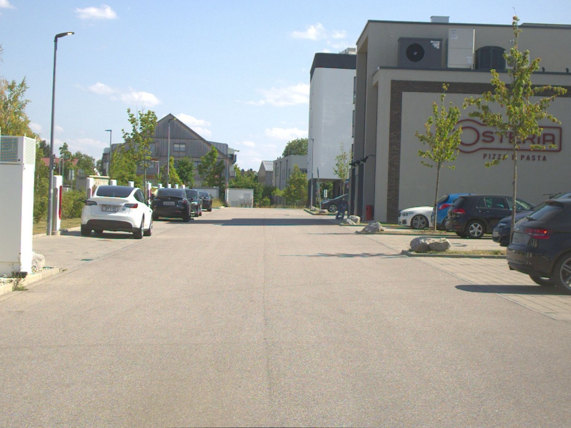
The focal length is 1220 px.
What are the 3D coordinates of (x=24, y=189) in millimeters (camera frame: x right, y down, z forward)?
(-4156, -391, 19387)

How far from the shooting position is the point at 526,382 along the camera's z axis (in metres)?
9.84

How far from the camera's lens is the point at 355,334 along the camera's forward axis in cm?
1281

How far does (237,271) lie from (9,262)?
4.73 m

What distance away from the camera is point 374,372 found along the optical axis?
33.5 feet

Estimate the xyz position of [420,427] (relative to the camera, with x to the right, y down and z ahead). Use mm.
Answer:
(888, 1395, 8081)

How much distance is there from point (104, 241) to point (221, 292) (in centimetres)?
1738

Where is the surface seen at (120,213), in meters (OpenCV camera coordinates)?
(-5.09, 0.00, 37.60)

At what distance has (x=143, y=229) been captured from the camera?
37.9 metres

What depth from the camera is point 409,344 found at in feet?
39.4

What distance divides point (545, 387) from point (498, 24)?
4998 centimetres

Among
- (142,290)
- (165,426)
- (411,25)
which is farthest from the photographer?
(411,25)

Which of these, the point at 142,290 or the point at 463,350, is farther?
the point at 142,290

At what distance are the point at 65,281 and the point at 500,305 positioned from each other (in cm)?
749

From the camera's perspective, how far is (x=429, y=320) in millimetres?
14014

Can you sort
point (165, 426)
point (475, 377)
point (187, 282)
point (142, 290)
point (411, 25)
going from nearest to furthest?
point (165, 426), point (475, 377), point (142, 290), point (187, 282), point (411, 25)

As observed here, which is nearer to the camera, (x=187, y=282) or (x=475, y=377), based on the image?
(x=475, y=377)

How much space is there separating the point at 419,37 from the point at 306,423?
5097 cm

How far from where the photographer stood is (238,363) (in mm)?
10677

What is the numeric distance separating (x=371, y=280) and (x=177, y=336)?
7.98 metres

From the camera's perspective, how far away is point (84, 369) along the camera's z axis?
33.9ft

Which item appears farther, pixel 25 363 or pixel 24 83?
pixel 24 83

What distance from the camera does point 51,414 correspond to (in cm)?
824
